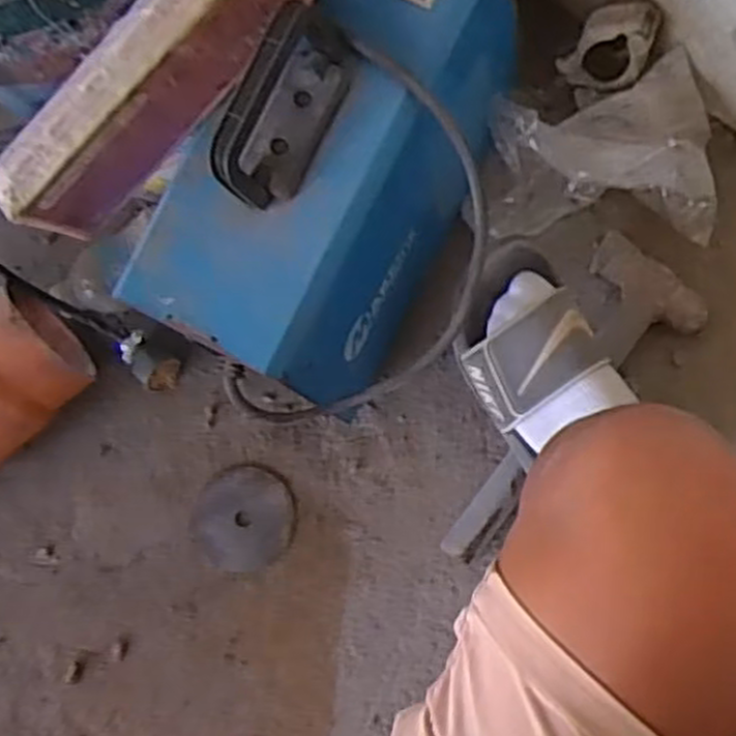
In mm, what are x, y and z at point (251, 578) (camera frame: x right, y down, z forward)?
(-104, 192, 744)

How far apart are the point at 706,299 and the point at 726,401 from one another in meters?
0.092

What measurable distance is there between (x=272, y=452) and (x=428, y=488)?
148 mm

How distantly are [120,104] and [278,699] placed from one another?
481 mm

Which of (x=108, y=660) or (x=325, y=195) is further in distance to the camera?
(x=108, y=660)

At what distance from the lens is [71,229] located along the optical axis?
0.641 m

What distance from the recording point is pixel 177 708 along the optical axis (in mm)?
721

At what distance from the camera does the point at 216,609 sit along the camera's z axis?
74.1cm

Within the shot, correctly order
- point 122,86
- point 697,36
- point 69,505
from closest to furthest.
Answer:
point 122,86, point 697,36, point 69,505

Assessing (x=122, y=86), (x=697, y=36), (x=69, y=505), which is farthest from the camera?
(x=69, y=505)

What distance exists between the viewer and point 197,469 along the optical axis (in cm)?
78.4

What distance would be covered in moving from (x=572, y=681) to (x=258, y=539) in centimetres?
53.4

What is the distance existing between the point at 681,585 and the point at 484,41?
1.715 feet

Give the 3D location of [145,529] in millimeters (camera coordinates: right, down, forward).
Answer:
(-201, 152, 774)

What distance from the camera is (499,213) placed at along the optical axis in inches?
30.18

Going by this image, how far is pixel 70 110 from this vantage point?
22.04 inches

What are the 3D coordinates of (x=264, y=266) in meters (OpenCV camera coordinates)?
(-0.067, -0.063, 0.590)

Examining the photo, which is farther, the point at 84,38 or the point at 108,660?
the point at 108,660

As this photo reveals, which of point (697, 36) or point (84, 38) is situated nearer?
point (84, 38)

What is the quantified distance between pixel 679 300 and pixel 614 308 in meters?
0.061

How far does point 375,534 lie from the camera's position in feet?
2.425

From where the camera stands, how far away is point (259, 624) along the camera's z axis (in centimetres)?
73.6

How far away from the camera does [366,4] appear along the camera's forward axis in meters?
0.600
